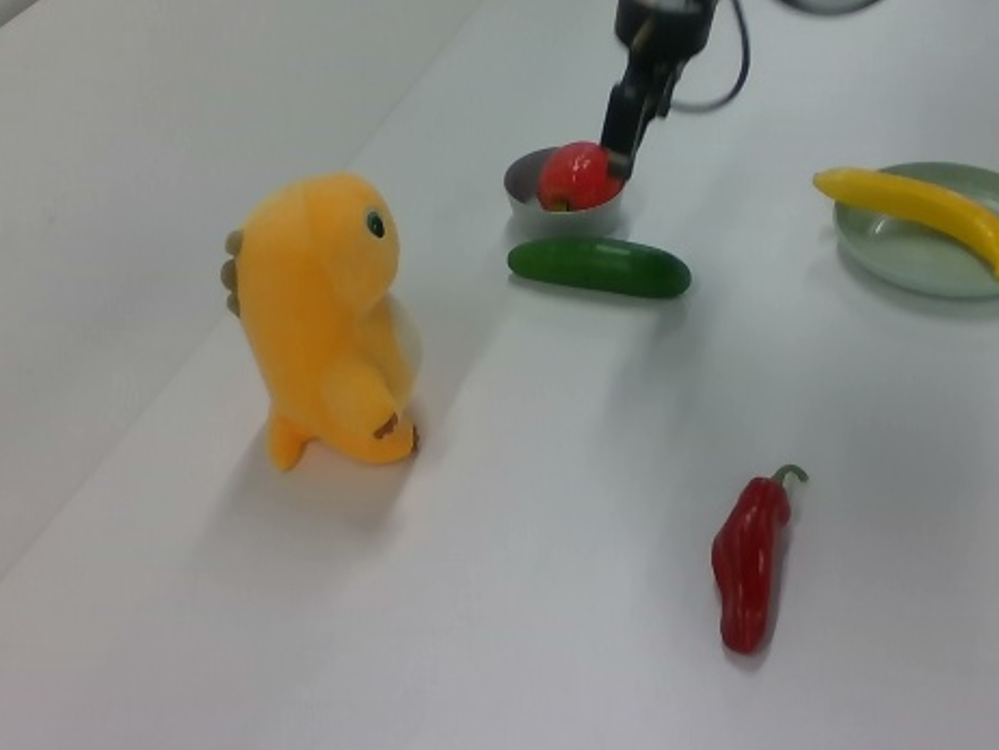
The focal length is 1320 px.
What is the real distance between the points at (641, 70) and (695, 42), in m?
0.047
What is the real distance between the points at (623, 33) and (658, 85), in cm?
5.5
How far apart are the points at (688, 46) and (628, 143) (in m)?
0.088
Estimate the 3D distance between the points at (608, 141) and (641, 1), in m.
0.114
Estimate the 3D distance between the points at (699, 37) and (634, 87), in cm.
6.2
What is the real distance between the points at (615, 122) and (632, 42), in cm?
6.3
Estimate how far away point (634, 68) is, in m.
1.028
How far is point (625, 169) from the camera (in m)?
1.085
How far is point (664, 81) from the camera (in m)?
1.047
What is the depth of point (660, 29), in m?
0.996
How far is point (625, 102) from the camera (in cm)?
101.5
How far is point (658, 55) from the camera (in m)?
1.012
